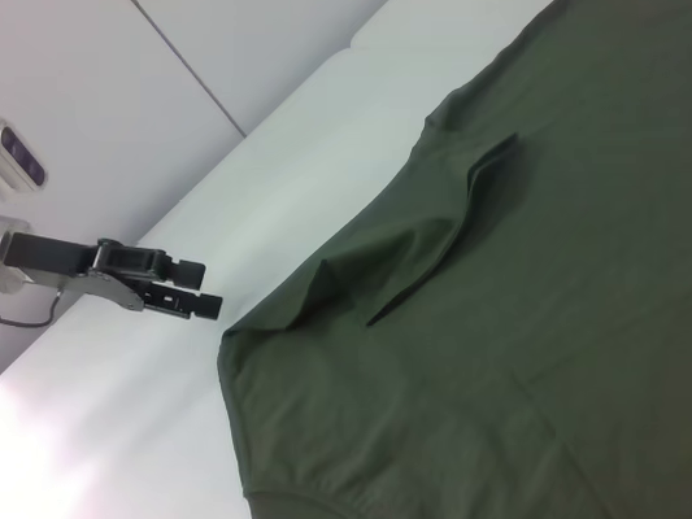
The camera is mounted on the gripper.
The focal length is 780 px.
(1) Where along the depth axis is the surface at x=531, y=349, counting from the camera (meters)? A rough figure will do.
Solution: It's 0.42 m away.
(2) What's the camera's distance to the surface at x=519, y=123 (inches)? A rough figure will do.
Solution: About 23 in.
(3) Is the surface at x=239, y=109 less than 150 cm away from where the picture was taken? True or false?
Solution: True
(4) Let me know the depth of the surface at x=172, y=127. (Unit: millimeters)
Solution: About 912 mm.
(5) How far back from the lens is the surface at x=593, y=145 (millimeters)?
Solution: Somewhere near 514 mm.
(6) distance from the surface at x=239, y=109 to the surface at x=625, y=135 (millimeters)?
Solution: I'd say 544 mm.
